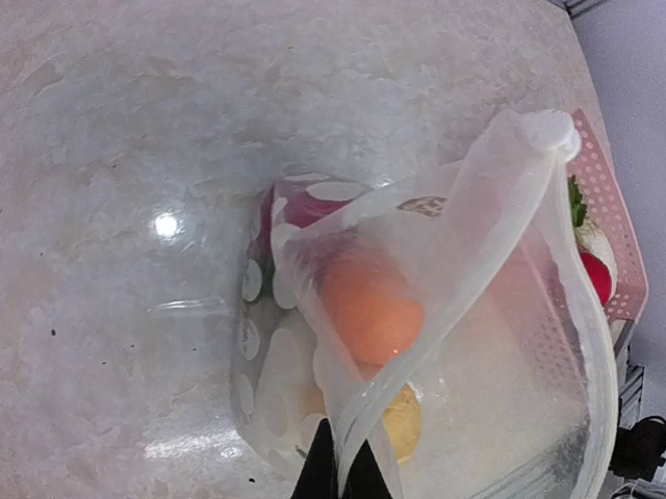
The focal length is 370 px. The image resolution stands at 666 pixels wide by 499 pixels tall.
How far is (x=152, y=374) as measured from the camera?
0.833ft

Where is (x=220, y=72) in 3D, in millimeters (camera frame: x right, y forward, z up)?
(-98, 280, 153)

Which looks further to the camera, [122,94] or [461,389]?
[461,389]

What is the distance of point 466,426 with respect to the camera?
35.5 centimetres

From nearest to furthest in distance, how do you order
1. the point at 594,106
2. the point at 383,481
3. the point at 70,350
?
the point at 383,481 → the point at 70,350 → the point at 594,106

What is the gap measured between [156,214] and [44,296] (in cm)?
11.7

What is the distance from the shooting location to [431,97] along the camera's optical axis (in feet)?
1.16

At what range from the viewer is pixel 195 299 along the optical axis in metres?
0.27

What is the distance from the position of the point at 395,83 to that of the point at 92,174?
290 mm

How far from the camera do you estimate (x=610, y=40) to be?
479 millimetres

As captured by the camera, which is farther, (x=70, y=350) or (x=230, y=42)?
(x=230, y=42)

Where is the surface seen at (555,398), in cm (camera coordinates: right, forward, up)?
(30.4, 41.4, -20.4)

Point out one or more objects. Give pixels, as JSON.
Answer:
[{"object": "orange ball", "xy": [369, 312]}]

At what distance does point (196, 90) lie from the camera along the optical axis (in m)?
0.27

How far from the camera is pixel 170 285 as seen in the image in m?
0.26

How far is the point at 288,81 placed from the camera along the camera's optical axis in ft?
0.99

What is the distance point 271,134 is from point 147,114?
0.11 meters

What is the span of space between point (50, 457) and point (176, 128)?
0.31m
